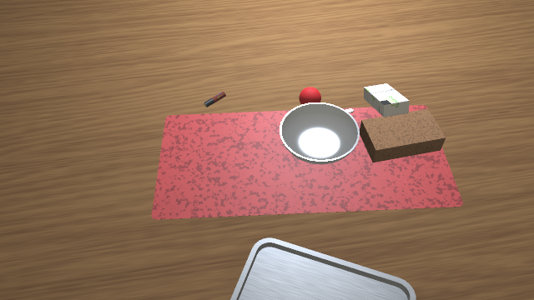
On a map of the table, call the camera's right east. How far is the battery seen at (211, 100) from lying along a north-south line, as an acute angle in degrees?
50

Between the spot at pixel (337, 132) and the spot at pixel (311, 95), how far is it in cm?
8.0

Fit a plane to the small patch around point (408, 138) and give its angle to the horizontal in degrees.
0

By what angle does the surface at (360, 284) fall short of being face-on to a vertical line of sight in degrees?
0

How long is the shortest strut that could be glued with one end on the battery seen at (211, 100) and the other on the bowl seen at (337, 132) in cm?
13.9

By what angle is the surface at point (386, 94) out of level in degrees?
22

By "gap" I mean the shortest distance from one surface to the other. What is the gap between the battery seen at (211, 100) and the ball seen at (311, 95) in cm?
13.8

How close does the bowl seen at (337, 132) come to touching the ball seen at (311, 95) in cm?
1.0

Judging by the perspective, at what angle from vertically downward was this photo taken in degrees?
40

